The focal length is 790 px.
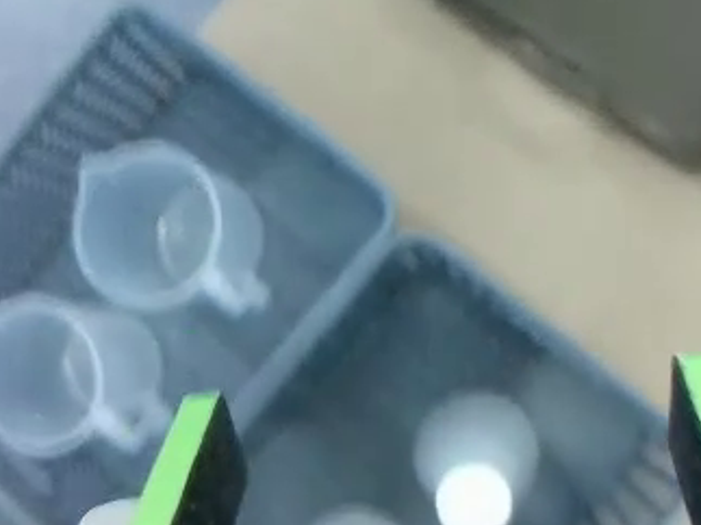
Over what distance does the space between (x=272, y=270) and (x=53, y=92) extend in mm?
195

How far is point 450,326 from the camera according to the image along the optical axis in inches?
21.02

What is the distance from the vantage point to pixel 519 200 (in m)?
0.538

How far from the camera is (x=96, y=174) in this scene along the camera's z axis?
1.513ft

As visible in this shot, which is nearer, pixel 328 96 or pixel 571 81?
pixel 571 81

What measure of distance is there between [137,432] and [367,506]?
0.167m

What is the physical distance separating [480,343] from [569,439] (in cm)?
9.1

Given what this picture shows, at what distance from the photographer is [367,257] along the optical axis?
0.422 metres

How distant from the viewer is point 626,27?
52.7 cm

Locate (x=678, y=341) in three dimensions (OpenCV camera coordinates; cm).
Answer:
(22.6, 5.9, 51.5)

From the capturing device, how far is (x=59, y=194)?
541mm

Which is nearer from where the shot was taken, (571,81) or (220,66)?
(220,66)

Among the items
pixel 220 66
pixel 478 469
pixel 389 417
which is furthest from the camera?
pixel 389 417

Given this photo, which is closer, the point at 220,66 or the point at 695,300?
the point at 220,66

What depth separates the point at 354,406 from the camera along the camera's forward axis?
0.541m

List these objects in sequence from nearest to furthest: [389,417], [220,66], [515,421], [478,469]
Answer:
1. [478,469]
2. [220,66]
3. [515,421]
4. [389,417]

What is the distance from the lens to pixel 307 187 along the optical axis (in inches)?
21.85

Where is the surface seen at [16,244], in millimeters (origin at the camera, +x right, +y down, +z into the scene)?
(-242, -9, 537)

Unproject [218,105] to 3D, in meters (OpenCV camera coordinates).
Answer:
(-0.099, -0.115, 0.570)

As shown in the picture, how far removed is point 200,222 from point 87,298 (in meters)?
0.107

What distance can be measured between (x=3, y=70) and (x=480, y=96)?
145.3cm

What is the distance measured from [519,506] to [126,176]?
34.1 cm

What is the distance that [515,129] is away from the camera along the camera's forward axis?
541 millimetres
